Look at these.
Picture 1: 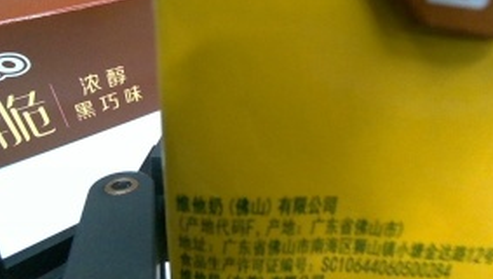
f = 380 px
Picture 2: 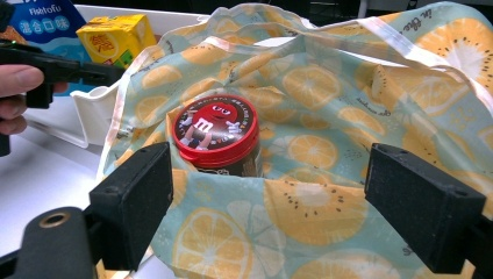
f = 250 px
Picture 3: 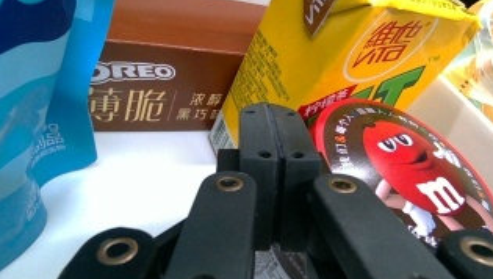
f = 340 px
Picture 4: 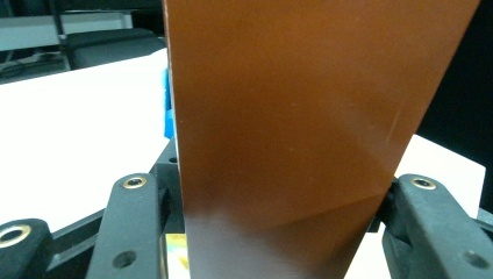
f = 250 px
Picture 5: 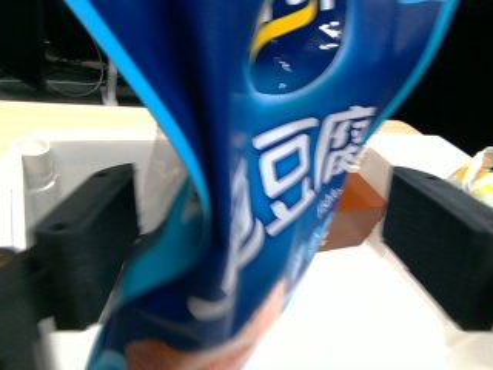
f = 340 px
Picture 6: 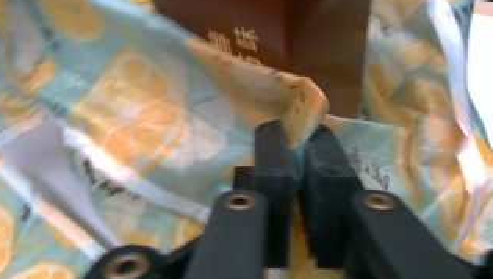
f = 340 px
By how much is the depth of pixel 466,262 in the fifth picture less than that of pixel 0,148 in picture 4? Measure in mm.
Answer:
195
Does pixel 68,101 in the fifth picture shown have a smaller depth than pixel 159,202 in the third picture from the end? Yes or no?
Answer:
No
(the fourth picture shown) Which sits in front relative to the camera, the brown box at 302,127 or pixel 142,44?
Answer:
brown box at 302,127
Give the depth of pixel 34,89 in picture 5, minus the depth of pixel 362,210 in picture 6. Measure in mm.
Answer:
1465
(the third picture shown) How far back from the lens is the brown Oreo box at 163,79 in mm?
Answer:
148
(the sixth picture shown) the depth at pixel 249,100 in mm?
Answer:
115
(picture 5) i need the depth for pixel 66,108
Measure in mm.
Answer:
398
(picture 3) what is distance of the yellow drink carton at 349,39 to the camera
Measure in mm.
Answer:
102
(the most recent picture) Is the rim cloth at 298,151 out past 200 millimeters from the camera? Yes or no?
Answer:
No
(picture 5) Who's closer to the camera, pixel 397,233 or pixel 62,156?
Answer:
pixel 397,233
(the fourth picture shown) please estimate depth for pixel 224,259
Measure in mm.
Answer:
85
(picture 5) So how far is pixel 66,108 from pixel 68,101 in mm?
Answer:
1368
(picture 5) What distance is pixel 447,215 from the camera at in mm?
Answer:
78
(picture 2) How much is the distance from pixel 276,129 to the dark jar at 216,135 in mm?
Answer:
113
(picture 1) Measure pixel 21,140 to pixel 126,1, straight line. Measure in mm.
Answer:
60
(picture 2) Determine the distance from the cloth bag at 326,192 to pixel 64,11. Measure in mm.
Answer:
363
